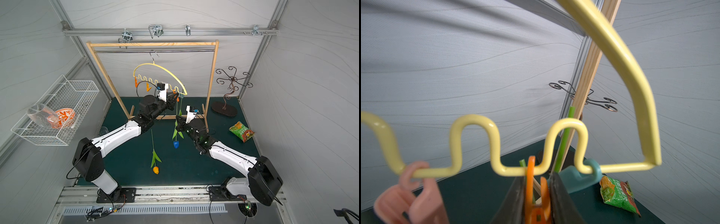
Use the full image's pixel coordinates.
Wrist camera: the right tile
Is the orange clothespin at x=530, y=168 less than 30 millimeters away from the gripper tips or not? yes
